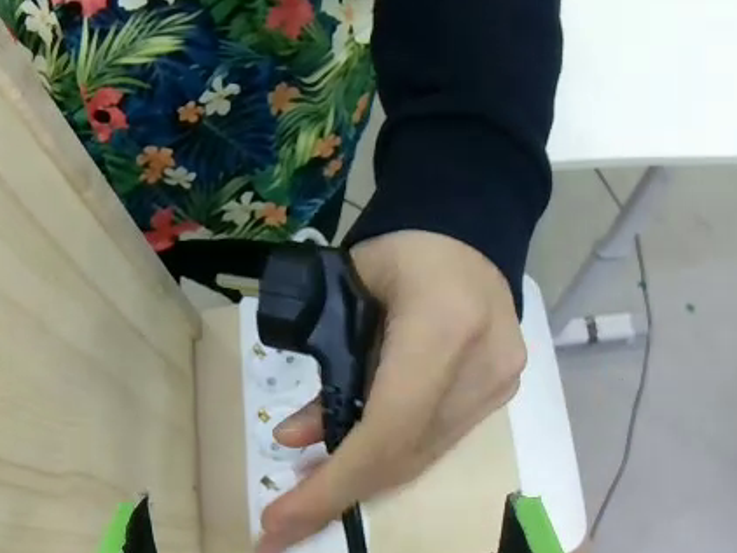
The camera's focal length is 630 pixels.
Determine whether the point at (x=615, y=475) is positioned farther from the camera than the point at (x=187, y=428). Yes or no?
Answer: Yes
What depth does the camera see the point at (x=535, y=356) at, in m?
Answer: About 0.423m
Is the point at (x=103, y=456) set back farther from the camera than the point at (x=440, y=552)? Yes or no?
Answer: No
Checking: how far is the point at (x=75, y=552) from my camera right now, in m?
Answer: About 0.198m
